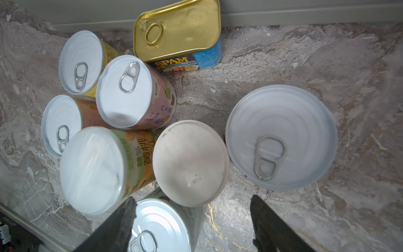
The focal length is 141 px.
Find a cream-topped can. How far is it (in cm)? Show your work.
Position in the image: (190, 162)
Opposite edges: (154, 173), (228, 153)
Size in the image = sqrt((228 - 154)^2 + (173 - 153)^2) = 77 px
True size: about 6.3 cm
Depth = focal length * true size / size in the image = 141 * 6.3 / 77 = 11.5 cm
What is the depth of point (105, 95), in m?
0.16
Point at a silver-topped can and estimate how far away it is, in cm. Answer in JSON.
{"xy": [159, 227], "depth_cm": 13.3}
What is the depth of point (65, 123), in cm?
17.9
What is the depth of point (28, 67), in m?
0.31
